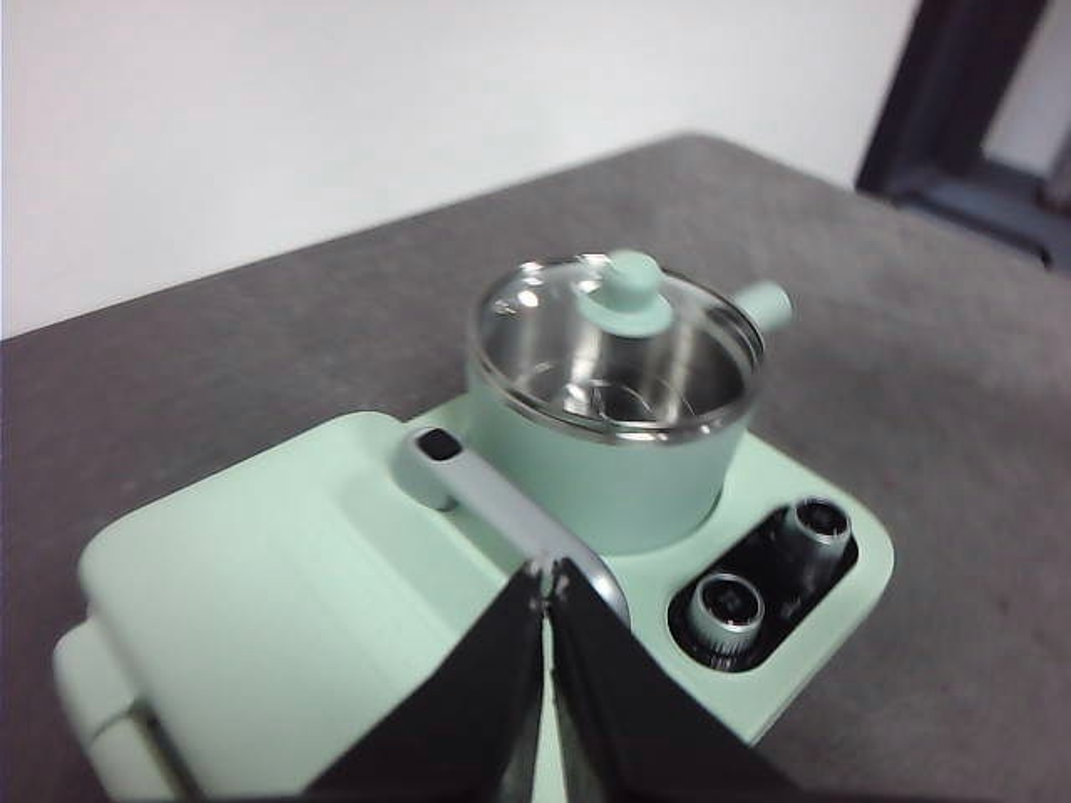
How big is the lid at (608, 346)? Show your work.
Real size ≈ 15.9 cm
Opposite edges: (471, 346), (762, 346)
Size in the image = 762 - 471 = 291 px
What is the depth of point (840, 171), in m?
1.50
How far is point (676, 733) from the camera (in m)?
0.07
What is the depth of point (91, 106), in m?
0.54
